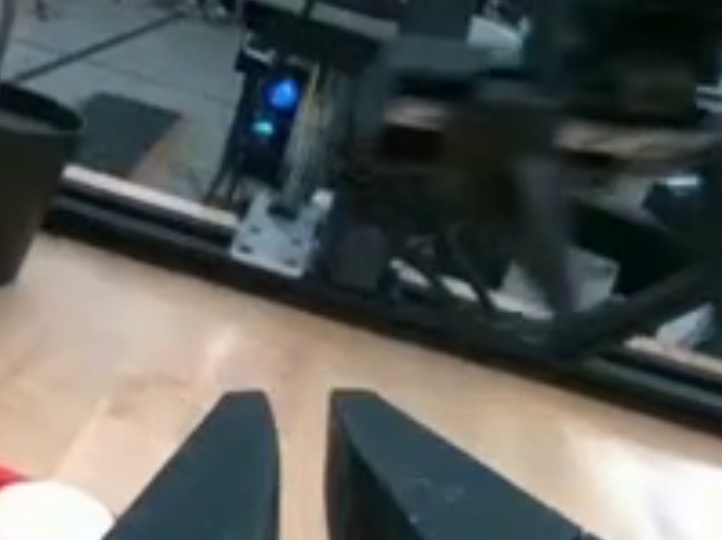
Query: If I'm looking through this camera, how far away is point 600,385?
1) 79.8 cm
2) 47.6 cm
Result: 1
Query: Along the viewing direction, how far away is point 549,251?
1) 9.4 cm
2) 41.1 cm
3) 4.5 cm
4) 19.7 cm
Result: 2
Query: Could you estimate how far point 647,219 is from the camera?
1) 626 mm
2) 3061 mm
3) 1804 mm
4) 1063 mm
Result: 4
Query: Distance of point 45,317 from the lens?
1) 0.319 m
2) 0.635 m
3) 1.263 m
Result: 2
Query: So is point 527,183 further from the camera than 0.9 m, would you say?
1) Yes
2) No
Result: 2
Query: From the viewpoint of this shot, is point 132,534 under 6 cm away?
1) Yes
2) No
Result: 2
